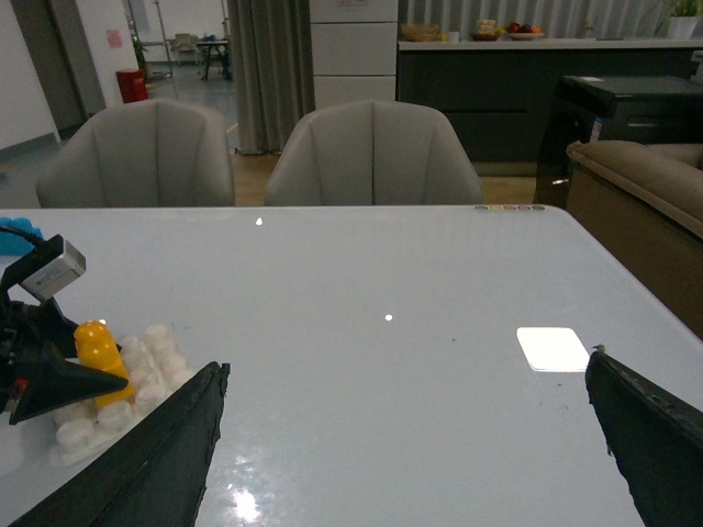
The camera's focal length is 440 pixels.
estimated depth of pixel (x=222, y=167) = 98.4 centimetres
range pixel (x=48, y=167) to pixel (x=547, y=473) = 121.7 centimetres
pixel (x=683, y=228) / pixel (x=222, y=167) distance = 117.9 centimetres
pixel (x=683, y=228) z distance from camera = 113.7 centimetres
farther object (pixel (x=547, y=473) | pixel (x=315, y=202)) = Pixel (x=315, y=202)
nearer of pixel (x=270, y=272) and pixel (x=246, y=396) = Pixel (x=246, y=396)
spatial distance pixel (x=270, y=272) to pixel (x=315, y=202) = 36.9 centimetres
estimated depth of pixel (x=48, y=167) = 106.0 centimetres
